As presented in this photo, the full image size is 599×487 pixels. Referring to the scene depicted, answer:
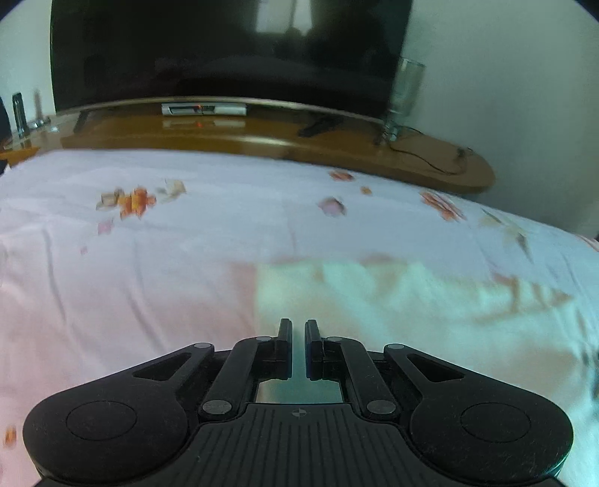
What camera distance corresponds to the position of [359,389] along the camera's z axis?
0.068 m

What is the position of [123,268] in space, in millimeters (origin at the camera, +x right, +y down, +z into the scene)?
(-147, 8, 200)

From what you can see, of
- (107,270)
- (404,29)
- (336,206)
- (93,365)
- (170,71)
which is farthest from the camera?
(170,71)

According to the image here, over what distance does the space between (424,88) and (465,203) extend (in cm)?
73.3

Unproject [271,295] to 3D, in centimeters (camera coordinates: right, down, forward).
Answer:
(-2.1, 2.7, 20.5)

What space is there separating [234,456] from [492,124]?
130.3 centimetres

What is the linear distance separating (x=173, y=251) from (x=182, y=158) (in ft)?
0.614

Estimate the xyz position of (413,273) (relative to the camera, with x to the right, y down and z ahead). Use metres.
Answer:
(0.102, 0.013, 0.239)

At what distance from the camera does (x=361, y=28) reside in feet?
1.752

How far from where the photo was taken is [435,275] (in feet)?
0.828

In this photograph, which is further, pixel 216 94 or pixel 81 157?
pixel 216 94

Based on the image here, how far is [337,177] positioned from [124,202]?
0.883ft

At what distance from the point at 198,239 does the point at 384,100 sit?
696 mm

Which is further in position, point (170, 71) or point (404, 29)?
point (170, 71)

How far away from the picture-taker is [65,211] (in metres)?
0.234

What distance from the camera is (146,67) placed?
612mm

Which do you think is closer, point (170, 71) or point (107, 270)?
point (107, 270)

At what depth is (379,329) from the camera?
194mm

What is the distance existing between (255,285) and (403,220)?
0.196 meters

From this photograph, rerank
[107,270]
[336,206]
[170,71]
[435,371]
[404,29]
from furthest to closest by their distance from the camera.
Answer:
[170,71]
[404,29]
[336,206]
[107,270]
[435,371]

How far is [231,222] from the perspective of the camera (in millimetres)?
264

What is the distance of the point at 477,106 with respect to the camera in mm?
828

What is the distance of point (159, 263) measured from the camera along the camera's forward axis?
212 millimetres
